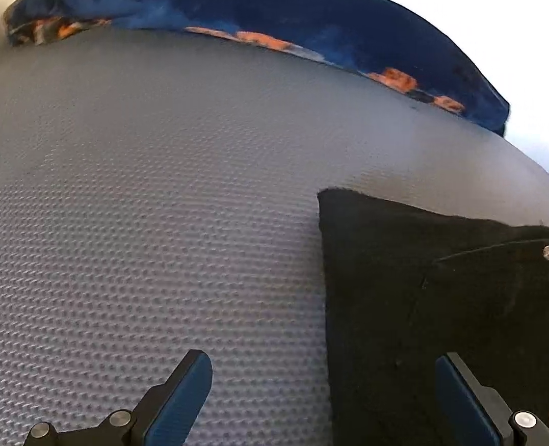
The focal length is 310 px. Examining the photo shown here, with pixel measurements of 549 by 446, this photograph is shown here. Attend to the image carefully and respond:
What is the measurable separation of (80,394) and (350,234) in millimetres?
178

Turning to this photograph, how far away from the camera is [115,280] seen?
15.4cm

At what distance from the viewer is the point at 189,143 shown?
0.754ft

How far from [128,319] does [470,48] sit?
1.893 feet

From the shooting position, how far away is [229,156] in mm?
231

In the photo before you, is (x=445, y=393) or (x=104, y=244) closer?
(x=445, y=393)

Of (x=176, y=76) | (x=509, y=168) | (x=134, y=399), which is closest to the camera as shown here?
(x=134, y=399)

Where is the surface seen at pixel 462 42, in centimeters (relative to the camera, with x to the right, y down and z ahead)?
(28.8, -31.3, 38.6)

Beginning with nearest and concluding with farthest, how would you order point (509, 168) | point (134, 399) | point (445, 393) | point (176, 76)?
point (445, 393) → point (134, 399) → point (176, 76) → point (509, 168)

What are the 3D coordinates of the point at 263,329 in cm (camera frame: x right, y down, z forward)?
(-0.6, 5.5, 15.8)

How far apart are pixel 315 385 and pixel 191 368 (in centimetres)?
7.9

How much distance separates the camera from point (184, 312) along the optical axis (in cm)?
15.4

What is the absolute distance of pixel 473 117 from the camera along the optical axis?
1.383 ft

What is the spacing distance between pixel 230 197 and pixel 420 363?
0.506ft

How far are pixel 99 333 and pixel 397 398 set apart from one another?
0.503 ft

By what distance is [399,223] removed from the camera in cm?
18.8

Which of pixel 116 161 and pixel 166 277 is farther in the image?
pixel 116 161

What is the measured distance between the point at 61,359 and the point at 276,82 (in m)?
0.310

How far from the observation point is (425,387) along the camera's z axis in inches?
4.99

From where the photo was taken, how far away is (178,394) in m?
0.081

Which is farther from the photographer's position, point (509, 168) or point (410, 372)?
point (509, 168)

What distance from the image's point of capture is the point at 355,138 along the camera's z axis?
0.957 feet

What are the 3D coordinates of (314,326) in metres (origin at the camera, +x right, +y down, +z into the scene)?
(0.022, 0.057, 0.166)
